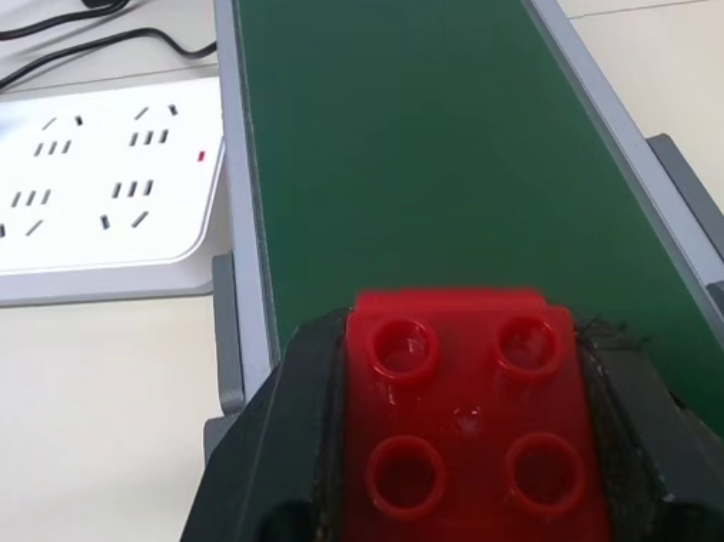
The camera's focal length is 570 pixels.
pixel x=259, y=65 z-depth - 16.0 cm
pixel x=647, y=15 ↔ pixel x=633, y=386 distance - 23.0 cm
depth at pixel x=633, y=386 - 7.4 cm
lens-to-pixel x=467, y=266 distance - 11.1 cm
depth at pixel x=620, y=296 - 10.3 cm
